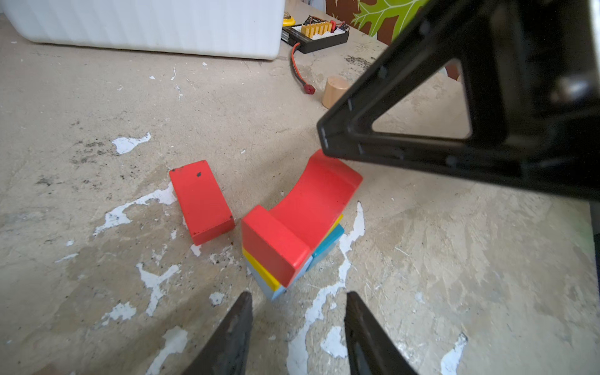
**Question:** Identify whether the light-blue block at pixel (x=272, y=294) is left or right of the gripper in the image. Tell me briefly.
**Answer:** For alignment with the light-blue block at pixel (x=272, y=294), the direction of travel is left.

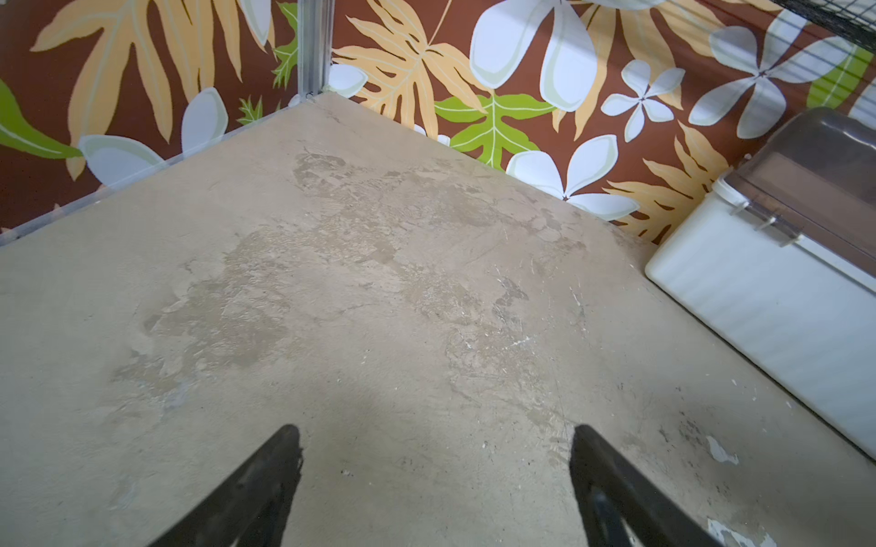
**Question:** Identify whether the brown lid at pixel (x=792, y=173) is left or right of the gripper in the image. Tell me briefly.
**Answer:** For alignment with the brown lid at pixel (x=792, y=173), the direction of travel is right.

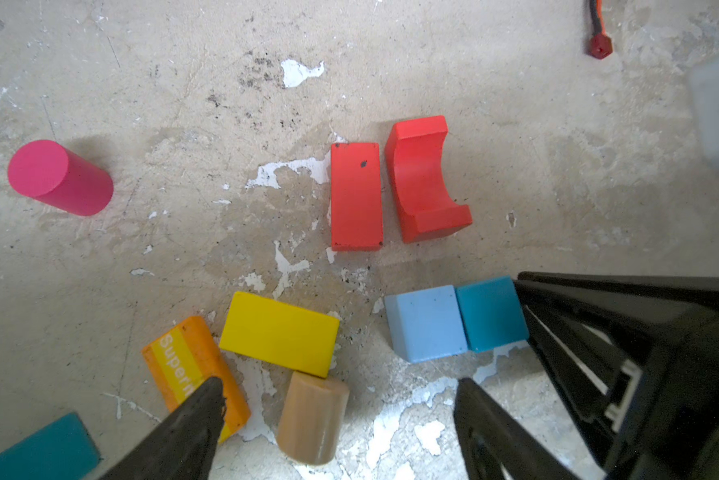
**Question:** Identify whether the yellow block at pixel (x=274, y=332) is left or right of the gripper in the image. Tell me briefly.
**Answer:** For alignment with the yellow block at pixel (x=274, y=332), the direction of travel is left.

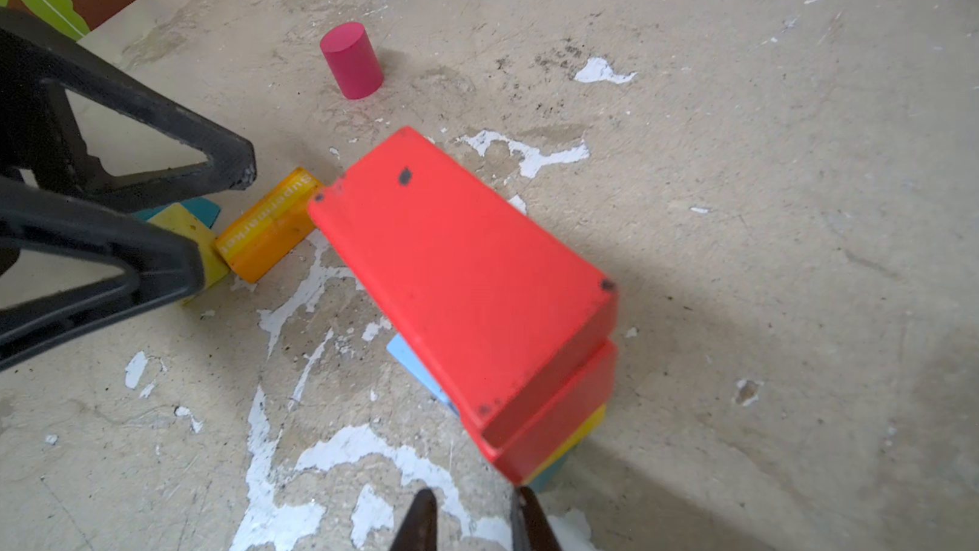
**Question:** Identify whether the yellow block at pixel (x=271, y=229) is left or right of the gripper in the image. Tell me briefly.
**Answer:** For alignment with the yellow block at pixel (x=271, y=229), the direction of travel is left.

